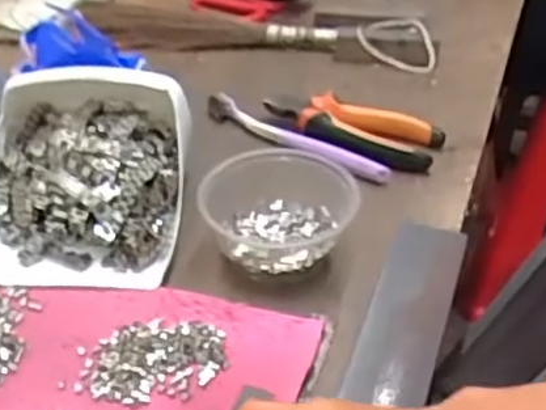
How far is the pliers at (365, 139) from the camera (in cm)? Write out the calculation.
Edge pixels: (263, 101), (432, 162)
Real span across the line of sight ≈ 14.9 cm
Span in pixels = √((432 − 263)² + (162 − 101)²) = 180 px
Focal length ≈ 770 px
Depth = focal length × real span / span in pixels = 770 × 14.9 / 180 = 63.7 cm
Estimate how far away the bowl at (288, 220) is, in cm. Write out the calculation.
Edge pixels: (197, 203), (361, 203)
Real span across the line of sight ≈ 11.6 cm
Span in pixels = 361 − 197 = 164 px
Depth = focal length × real span / span in pixels = 770 × 11.6 / 164 = 54.5 cm
